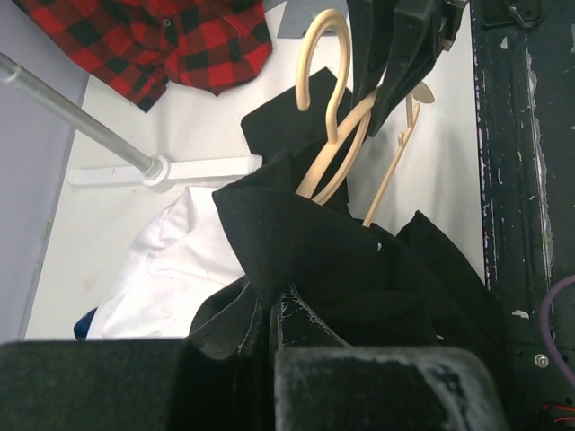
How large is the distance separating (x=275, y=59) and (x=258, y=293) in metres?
0.548

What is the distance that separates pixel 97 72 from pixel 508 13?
68.0 centimetres

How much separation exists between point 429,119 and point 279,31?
0.980 ft

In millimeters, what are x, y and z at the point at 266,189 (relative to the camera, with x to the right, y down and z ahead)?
(-8, -9, 112)

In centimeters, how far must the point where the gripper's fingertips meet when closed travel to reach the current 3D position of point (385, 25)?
20.3

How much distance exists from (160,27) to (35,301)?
536mm

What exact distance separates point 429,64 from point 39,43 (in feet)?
2.324

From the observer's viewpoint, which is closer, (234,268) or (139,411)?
(139,411)

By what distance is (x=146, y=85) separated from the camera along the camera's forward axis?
2.080 feet

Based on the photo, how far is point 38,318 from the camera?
1.933 ft

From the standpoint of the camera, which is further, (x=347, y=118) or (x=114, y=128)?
(x=114, y=128)

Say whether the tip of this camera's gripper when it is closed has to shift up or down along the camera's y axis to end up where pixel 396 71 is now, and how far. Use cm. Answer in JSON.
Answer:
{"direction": "up", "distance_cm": 13.3}

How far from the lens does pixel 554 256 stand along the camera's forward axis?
386 mm

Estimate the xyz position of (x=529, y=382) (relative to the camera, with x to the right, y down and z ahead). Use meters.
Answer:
(0.251, 0.173, 0.365)

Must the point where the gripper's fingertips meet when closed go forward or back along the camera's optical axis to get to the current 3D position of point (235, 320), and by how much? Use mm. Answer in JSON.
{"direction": "back", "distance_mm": 58}

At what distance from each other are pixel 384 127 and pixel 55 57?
0.639 meters

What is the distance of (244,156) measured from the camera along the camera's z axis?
20.71 inches

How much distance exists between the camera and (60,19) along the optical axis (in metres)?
0.585

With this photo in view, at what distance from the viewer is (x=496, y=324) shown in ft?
1.194

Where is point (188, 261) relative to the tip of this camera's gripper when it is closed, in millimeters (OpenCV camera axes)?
(-121, 29, 286)

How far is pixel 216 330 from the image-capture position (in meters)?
0.083

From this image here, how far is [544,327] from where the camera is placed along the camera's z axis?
37.2cm

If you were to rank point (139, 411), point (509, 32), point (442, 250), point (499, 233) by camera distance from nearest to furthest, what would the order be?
point (139, 411) < point (442, 250) < point (499, 233) < point (509, 32)

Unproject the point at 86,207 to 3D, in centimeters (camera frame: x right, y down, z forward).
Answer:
(-36.6, -1.9, 61.8)

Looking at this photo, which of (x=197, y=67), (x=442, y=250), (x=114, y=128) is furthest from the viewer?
(x=114, y=128)

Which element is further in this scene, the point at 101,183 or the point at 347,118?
the point at 101,183

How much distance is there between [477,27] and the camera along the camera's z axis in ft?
1.590
